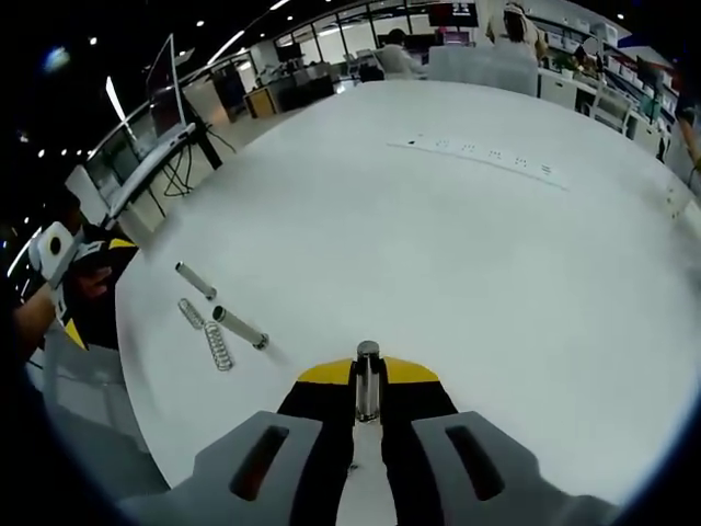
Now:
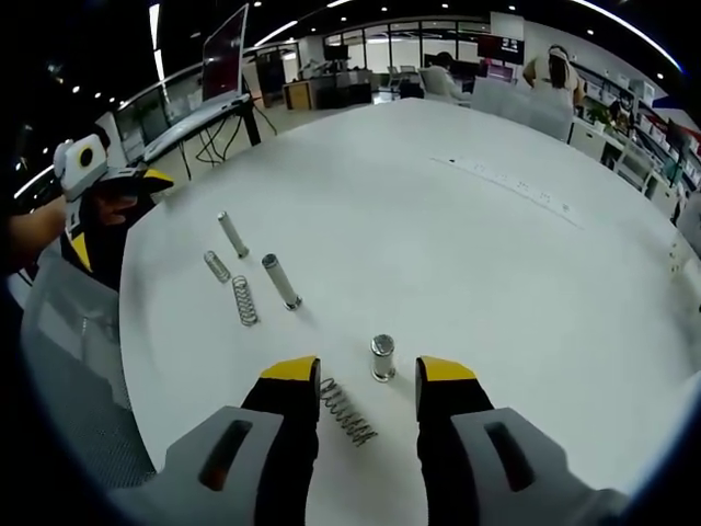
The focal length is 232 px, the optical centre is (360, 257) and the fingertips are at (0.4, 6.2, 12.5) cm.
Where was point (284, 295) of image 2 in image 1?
[248, 338]
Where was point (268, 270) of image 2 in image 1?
[221, 322]
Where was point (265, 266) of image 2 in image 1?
[217, 319]
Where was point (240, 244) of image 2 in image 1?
[206, 287]
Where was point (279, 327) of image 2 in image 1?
[252, 367]
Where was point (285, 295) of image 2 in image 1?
[249, 337]
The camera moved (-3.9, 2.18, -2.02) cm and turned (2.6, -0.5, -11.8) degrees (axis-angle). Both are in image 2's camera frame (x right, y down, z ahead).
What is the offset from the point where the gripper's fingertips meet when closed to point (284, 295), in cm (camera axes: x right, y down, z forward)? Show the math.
In image 1: (248, 338)
Lens distortion: too large to triangulate
Depth by eye ≈ 18.2 cm
Right of the camera ≈ -6.3 cm
Down from the camera ≈ 3.1 cm
From the fingertips = (right, down, depth) - fingertips = (-6.3, 3.1, 18.2) - (0.4, 6.2, 12.5) = (-6.7, -3.1, 5.7) cm
Is that point where the fingertips would close? no
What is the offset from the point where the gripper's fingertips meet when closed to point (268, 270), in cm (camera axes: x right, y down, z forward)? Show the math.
In image 1: (221, 322)
Lens distortion: too large to triangulate
Depth by eye ≈ 15.7 cm
Right of the camera ≈ -6.5 cm
Down from the camera ≈ 0.9 cm
From the fingertips = (right, down, depth) - fingertips = (-6.5, 0.9, 15.7) - (0.4, 6.2, 12.5) = (-6.9, -5.3, 3.2) cm
Is that point where the fingertips would close? no
